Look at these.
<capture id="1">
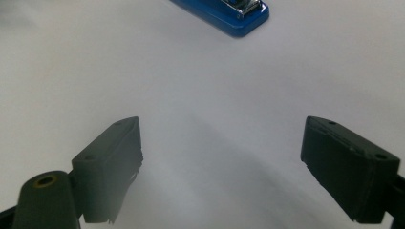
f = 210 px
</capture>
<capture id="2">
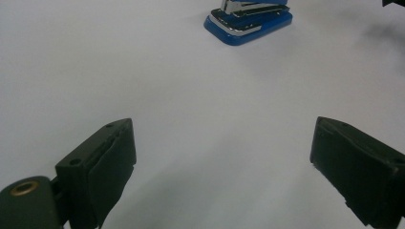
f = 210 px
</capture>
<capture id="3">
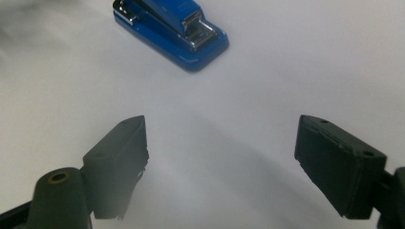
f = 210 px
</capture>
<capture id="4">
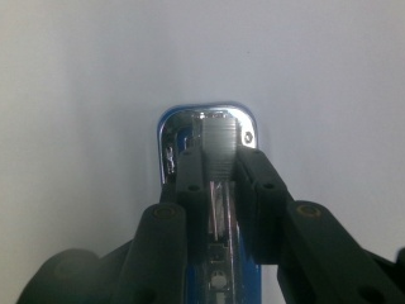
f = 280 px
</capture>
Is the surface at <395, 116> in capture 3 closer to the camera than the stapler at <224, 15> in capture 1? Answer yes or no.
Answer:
Yes.
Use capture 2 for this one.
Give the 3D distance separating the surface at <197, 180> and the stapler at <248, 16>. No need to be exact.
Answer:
208 mm.
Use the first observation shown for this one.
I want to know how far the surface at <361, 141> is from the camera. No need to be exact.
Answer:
71 mm.
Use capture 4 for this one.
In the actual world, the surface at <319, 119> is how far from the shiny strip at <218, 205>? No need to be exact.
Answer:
95 mm.
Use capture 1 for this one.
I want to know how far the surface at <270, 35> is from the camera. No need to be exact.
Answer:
195 mm.
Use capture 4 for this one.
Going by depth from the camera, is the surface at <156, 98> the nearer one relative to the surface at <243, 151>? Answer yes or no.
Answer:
No.
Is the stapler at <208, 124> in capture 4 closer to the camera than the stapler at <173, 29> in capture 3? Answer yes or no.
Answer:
Yes.
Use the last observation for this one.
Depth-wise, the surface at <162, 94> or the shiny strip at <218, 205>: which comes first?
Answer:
The shiny strip at <218, 205>.
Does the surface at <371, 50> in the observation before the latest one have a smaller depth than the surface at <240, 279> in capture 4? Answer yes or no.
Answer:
No.
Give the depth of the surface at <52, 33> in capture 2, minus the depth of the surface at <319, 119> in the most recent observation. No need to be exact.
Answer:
37 mm.
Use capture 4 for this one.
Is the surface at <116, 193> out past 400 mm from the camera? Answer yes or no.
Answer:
No.
